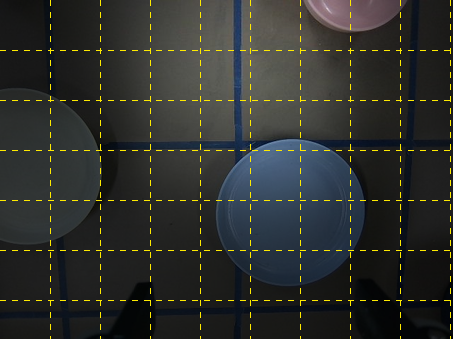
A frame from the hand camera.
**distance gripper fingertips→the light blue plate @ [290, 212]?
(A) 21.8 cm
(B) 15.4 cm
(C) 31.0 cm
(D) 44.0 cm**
(C) 31.0 cm

